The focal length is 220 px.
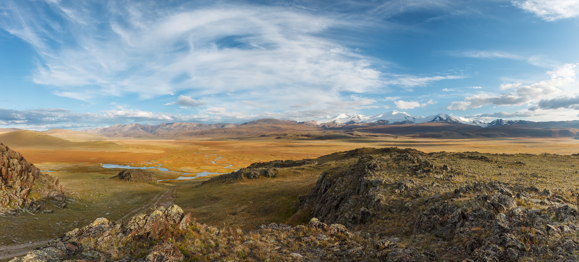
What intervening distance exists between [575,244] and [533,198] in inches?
459

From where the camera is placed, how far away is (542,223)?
11.0m

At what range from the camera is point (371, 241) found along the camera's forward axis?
14.9 meters

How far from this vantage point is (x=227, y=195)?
49.3 metres

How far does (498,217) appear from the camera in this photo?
1242cm

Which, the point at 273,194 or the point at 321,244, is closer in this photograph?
the point at 321,244

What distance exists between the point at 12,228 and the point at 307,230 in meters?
28.9

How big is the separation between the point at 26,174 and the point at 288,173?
166ft

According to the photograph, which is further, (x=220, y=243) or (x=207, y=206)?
(x=207, y=206)

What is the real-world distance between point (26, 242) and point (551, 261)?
120 feet

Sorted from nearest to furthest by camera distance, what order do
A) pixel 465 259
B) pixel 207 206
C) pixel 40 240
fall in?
pixel 465 259 < pixel 40 240 < pixel 207 206

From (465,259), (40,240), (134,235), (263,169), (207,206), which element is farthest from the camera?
(263,169)

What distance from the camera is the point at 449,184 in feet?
81.4

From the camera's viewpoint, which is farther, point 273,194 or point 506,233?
point 273,194

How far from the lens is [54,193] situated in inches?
1284

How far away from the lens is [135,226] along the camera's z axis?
13289 millimetres

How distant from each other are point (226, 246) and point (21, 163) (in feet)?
119

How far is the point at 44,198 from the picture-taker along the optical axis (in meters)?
30.7

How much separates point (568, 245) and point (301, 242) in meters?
12.6

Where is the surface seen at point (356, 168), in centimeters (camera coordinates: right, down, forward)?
(1096, 624, 3634)

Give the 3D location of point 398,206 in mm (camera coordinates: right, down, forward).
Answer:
(10692, 7394, 21750)

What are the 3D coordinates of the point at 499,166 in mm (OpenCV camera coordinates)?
(35584, 6081, 37500)

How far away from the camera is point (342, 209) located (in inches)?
1016
